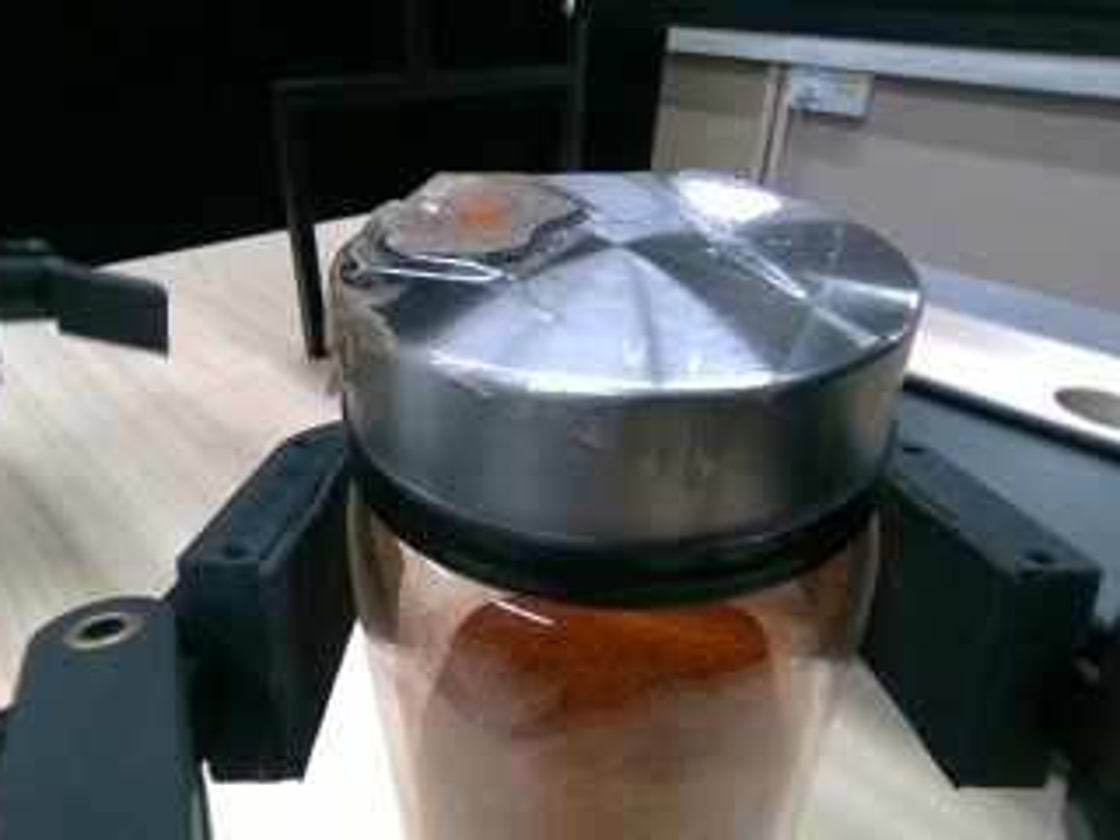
Operator: Width across the metal lid, please. Use mm.
Robot: 51
Operator: Guess how far the metal lid is from the lens. Use mm.
Robot: 67
